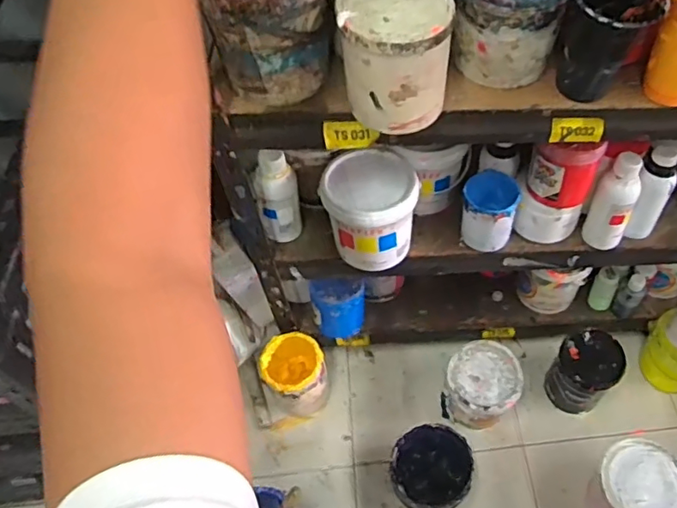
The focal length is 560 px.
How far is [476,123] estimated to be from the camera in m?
0.589

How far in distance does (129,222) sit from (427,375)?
83.8cm

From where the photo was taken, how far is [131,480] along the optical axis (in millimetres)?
203

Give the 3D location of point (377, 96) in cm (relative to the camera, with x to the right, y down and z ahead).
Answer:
(3.9, -14.8, 53.1)

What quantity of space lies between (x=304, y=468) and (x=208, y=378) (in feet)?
2.478

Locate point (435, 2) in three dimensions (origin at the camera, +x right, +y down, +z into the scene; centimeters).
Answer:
(8.8, -22.3, 49.5)

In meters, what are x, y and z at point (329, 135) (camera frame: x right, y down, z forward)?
(-0.006, -0.128, 0.615)

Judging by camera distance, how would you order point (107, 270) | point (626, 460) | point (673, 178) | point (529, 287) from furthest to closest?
point (529, 287) → point (626, 460) → point (673, 178) → point (107, 270)

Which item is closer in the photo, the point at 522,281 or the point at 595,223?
the point at 595,223

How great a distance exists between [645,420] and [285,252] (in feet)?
2.224

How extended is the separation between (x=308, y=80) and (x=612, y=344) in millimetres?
611

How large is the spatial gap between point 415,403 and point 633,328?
429 mm

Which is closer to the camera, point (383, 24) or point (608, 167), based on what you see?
point (383, 24)

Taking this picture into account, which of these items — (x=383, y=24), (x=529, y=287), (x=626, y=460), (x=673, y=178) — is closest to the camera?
(x=383, y=24)

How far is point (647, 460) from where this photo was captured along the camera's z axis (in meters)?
0.748

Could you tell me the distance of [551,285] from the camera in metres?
0.889

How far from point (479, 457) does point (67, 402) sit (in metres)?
0.802

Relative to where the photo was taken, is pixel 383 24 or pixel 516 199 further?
pixel 516 199

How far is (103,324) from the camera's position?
228mm

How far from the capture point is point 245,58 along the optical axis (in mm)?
562

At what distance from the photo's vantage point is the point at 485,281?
3.277 feet

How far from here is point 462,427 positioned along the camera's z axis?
0.928m

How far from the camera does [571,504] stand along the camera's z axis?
0.839m
